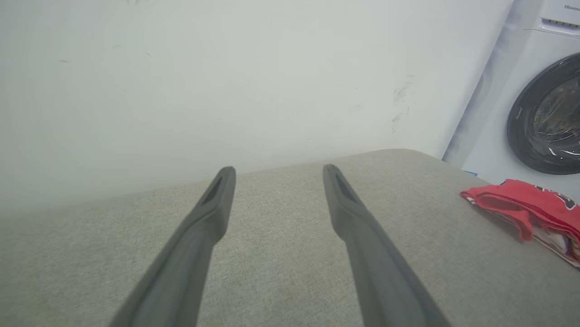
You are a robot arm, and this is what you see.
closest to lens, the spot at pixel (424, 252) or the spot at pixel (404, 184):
The spot at pixel (424, 252).
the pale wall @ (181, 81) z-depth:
41.4 centimeters.
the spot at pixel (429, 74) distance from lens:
75.6 centimeters.
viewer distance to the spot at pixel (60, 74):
32.7 centimeters.
